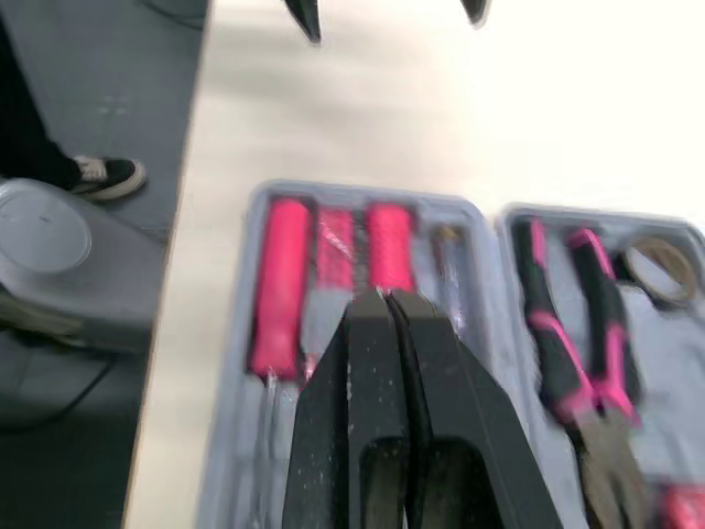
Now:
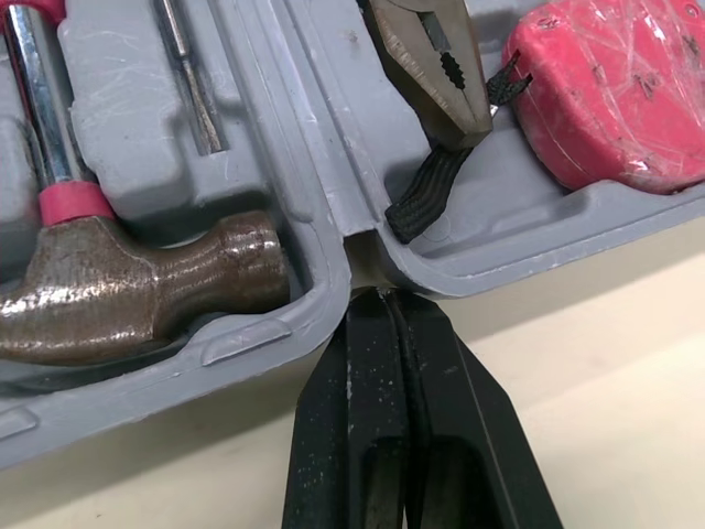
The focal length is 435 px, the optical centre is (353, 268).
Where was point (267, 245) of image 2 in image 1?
out of view
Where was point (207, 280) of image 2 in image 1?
out of view
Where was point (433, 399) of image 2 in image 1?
on the gripper
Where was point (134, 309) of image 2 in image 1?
out of view
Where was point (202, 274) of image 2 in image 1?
out of view
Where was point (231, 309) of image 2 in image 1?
out of view
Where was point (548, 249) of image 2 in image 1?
out of view
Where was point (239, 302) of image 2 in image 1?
out of view
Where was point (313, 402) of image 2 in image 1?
on the gripper
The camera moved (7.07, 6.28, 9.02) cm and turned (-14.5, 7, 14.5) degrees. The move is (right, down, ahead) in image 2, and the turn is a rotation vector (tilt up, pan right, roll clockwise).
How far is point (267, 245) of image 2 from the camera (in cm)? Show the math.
Same point in image 1: out of view, so can't triangulate
Estimated depth ≈ 8.5 cm
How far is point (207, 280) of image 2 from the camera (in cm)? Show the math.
Same point in image 1: out of view, so can't triangulate
Estimated depth ≈ 8.2 cm
